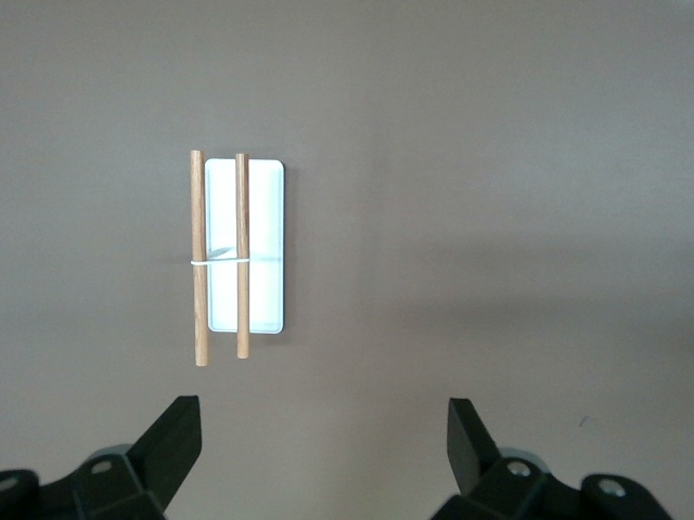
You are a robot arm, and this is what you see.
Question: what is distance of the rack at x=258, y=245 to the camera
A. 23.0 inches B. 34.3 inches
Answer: A

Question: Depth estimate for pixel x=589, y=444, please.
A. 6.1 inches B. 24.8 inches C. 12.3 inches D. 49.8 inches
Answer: B

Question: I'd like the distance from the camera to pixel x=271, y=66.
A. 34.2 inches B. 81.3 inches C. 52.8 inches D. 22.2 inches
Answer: D

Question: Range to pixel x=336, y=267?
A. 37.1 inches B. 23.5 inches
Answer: B

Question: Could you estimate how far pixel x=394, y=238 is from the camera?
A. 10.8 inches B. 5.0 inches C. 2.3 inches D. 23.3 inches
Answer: D

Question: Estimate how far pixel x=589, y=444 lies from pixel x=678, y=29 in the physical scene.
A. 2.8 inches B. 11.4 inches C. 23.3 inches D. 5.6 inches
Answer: C

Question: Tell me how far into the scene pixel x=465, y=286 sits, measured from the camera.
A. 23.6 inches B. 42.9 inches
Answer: A

